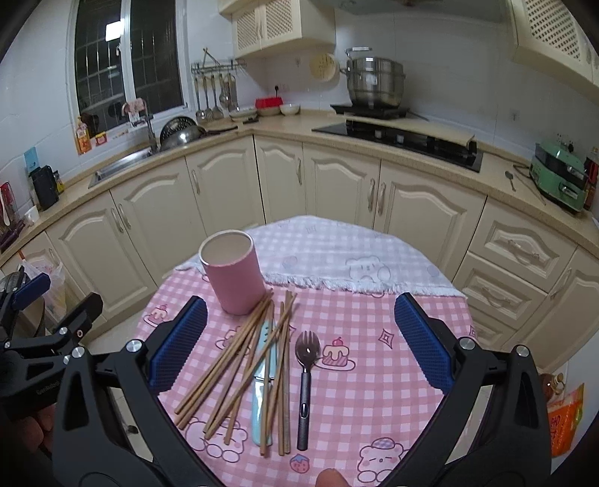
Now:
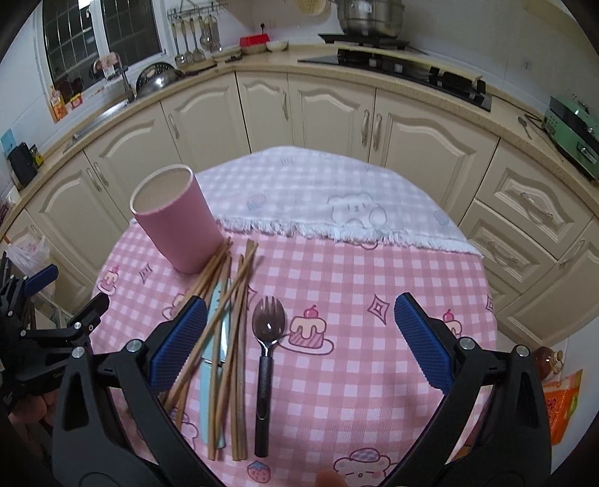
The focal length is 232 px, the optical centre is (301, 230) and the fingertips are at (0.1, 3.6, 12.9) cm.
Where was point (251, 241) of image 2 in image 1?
[289, 291]
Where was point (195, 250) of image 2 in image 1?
[248, 297]
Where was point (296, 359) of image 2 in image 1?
[328, 374]
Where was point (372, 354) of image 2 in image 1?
[383, 369]
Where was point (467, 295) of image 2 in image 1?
[453, 326]
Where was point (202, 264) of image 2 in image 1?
[251, 308]
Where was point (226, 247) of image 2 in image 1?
[270, 295]
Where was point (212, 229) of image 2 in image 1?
[260, 282]
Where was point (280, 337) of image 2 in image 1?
[316, 360]
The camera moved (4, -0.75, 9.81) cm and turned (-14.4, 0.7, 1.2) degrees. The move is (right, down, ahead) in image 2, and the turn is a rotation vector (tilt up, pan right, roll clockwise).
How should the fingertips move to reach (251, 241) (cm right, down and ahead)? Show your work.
Match in image 1: (289, 291)
Lens distortion: small
With the camera's turn undone = (289, 291) rotated by (14.4, -0.7, -1.2) degrees = (287, 232)
Disparity in x = 287 - 251 = 36 px
Pixels from centre = 287 - 301 = -14 px
Depth = (focal length × move right - pixels from centre × move ahead) / disparity = (232 × 4 - (-14) × 9.81) / 36 = (928 - (-137.34)) / 36 = 1065.34 / 36 = 29.6 cm
Right of the camera = (x - centre x) × depth / focal length = (251 - 301) × 29.6 / 232 = -6.4 cm
Down from the camera = (y - centre y) × depth / focal length = (241 - 230) × 29.6 / 232 = 1.4 cm
From the fingertips = (right, down, depth) - fingertips = (-6.4, 1.4, 29.6) - (0.1, 3.6, 12.9) = (-6.5, -2.2, 16.7) cm
Between the fingers? no
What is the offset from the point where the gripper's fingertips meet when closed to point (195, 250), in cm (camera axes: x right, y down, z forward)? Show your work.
Match in image 1: (248, 297)
Lens distortion: too large to triangulate
Estimated depth ≈ 24.5 cm
Right of the camera ≈ -12.1 cm
Down from the camera ≈ 2.2 cm
From the fingertips = (right, down, depth) - fingertips = (-12.1, 2.2, 24.5) - (0.1, 3.6, 12.9) = (-12.2, -1.4, 11.6) cm
Between the fingers? no
